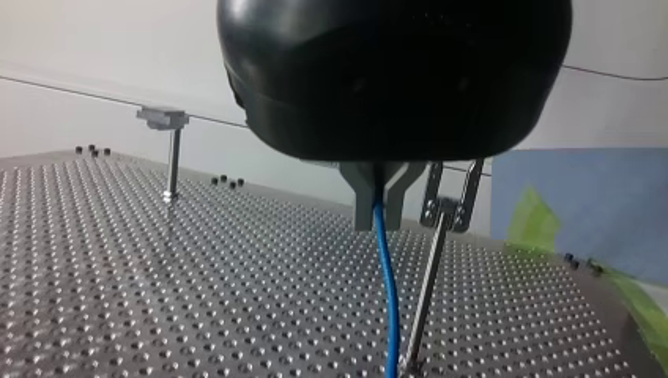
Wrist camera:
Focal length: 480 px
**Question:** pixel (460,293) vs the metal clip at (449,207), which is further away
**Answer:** pixel (460,293)

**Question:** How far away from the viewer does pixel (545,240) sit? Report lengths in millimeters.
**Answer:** 701 millimeters

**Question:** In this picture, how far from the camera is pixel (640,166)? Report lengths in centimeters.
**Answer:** 99.0 centimeters

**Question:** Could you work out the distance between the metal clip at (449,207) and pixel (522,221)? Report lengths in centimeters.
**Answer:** 44.6 centimeters

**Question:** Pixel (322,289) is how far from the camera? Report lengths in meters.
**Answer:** 0.432 meters

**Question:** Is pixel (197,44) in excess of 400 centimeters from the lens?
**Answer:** nope

